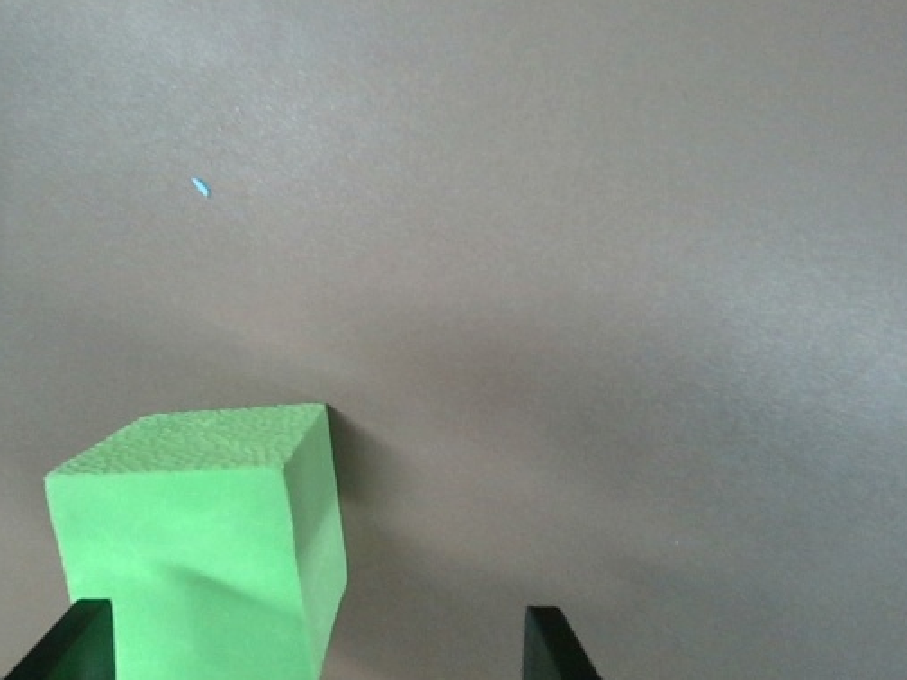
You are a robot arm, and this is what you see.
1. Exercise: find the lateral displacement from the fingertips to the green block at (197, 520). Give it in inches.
left by 1.2 inches
